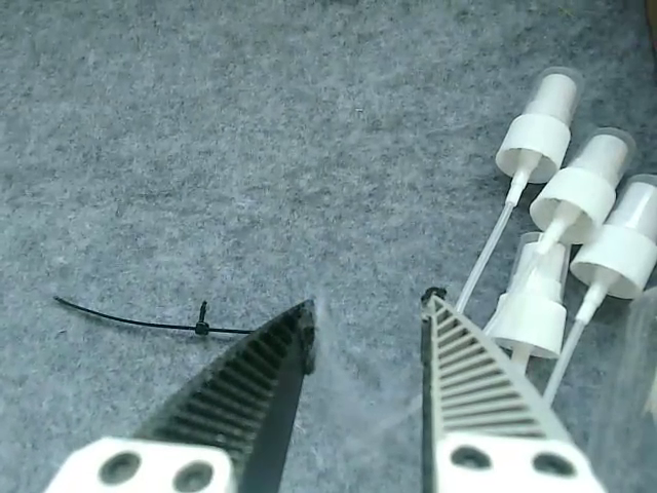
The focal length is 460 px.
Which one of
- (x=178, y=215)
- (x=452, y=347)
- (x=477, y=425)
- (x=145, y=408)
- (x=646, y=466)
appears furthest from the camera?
(x=178, y=215)

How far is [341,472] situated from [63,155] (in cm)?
19.9

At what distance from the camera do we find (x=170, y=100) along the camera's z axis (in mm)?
229

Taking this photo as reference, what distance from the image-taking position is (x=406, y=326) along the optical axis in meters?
0.180

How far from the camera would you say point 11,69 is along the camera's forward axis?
0.255 metres

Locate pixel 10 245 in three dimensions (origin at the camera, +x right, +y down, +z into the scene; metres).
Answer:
(-0.154, 0.000, 0.225)

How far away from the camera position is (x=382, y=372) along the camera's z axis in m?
0.177

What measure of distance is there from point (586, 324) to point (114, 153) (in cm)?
22.0

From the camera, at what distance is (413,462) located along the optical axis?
16.7cm

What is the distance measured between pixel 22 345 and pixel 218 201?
11.0cm

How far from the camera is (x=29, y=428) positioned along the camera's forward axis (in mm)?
199

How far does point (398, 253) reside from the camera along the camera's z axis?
18.8 cm

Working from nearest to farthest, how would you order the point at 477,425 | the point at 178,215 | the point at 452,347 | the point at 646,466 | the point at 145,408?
the point at 477,425
the point at 452,347
the point at 646,466
the point at 145,408
the point at 178,215

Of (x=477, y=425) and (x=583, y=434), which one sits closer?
(x=477, y=425)

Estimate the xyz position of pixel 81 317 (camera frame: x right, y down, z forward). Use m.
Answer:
(-0.110, 0.032, 0.208)

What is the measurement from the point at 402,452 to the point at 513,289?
0.071 meters

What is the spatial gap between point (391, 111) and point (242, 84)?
0.074 metres

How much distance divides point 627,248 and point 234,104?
0.569 feet

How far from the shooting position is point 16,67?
0.254m

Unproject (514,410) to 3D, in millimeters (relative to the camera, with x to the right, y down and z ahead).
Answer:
(35, 31, 87)

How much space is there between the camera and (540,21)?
0.202 metres

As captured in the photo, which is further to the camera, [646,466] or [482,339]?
[646,466]

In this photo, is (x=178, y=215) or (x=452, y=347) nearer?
(x=452, y=347)
